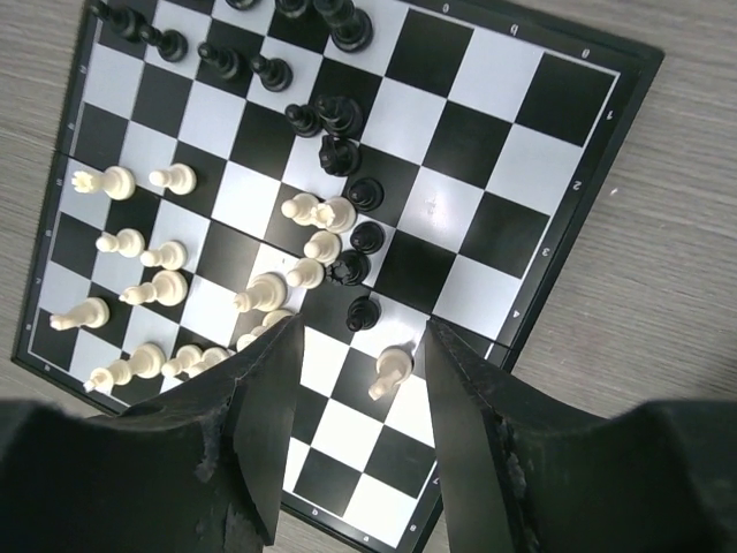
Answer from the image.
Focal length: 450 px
**Depth estimate for the point at <473, 222>, please.**
0.208 m.

**What's the 3D distance the point at <473, 222> to the point at <260, 285>?**
0.108 m.

**Work out how far the point at <267, 19> is from the camera's viewpoint.**
0.216 m.

**Can you measure the point at <298, 118> to the point at <578, 153>?**
0.123 m.

**I'd like to know which is nearer the camera: the point at <701, 36> or the point at <54, 304>.**
The point at <701, 36>.

**Check: the point at <298, 118> nearer than 0.08 m to camera?**
Nope.

**If you measured straight from the point at <267, 19> to the point at <701, 36> with a ruler, what would you get?**
0.194 m.

